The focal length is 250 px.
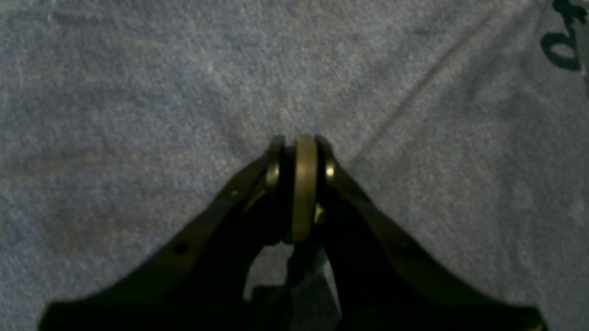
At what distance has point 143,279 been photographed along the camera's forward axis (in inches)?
2.11

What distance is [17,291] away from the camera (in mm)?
118

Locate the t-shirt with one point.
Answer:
(138, 114)

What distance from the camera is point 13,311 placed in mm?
117

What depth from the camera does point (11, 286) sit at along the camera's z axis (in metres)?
0.118

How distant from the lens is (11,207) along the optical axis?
0.403 ft

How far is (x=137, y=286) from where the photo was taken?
0.052 metres
